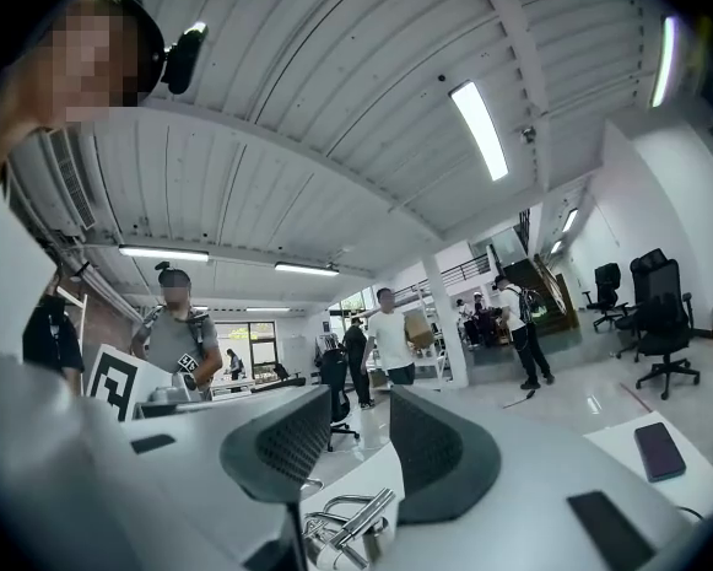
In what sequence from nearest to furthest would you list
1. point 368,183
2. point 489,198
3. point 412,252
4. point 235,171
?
1. point 235,171
2. point 368,183
3. point 489,198
4. point 412,252

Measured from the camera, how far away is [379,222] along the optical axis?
290.6cm

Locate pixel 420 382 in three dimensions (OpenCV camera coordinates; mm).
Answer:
(1331, 2017, 3471)

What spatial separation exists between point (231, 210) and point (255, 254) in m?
1.01

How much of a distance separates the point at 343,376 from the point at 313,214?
2.16 meters

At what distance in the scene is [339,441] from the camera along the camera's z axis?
1.92m

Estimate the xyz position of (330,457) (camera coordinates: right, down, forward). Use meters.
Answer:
(-0.291, 1.886, 1.575)

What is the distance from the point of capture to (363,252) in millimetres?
3730

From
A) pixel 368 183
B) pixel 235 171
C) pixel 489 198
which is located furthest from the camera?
pixel 489 198

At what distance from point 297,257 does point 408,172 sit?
2386 mm

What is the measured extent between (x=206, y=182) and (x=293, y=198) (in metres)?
1.02

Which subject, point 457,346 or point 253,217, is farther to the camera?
point 457,346

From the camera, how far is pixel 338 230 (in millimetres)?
2910

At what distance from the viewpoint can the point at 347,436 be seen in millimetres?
2035

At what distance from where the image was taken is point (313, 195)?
2158 millimetres

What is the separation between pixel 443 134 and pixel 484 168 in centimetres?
90.9

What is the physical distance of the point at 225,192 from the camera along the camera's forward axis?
5.760ft

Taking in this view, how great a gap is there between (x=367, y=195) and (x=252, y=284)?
3210 millimetres

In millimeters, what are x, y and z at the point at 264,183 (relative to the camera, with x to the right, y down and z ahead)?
(-1022, -1142, 1819)

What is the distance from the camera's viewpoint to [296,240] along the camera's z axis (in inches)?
115.85

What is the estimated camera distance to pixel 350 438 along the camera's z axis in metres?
1.96

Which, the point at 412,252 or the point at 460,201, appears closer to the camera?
the point at 460,201
